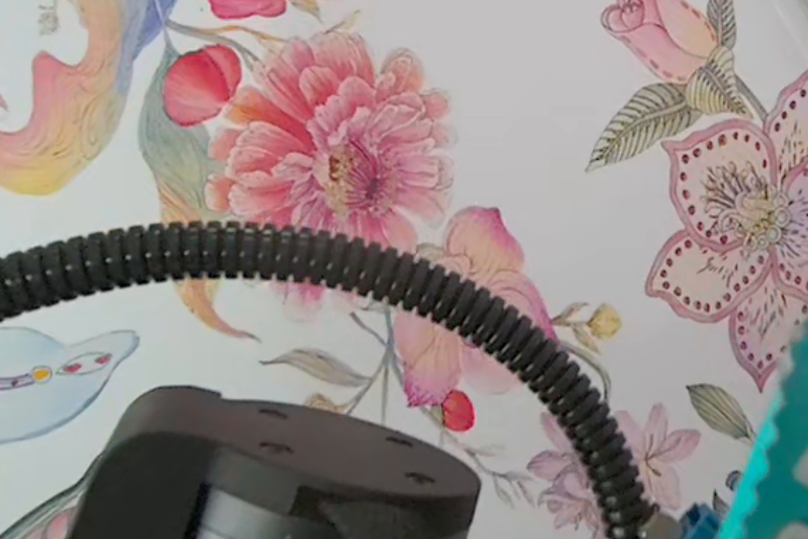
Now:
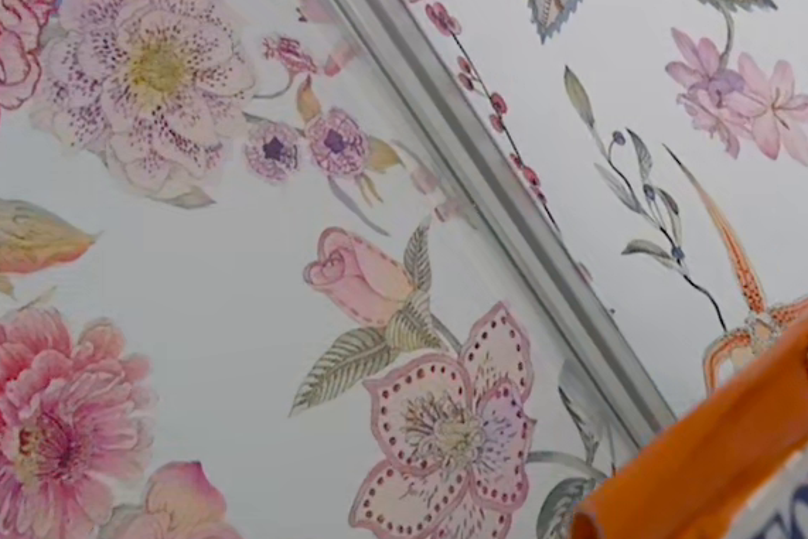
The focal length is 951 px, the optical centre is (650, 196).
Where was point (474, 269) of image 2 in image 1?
[784, 27]
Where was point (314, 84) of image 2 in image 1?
out of view
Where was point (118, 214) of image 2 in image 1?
out of view
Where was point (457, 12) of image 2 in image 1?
out of view
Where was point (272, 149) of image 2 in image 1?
out of view
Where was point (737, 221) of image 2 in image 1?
out of view
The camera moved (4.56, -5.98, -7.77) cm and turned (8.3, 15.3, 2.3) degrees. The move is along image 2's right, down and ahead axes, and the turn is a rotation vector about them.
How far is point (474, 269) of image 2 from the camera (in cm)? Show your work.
In image 1: (784, 27)
Lens distortion: small, but non-square pixels can throw off triangulation
Estimated depth ≈ 67.5 cm
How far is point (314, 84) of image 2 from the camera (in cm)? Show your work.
In image 1: out of view, so can't triangulate
Estimated depth ≈ 62.1 cm
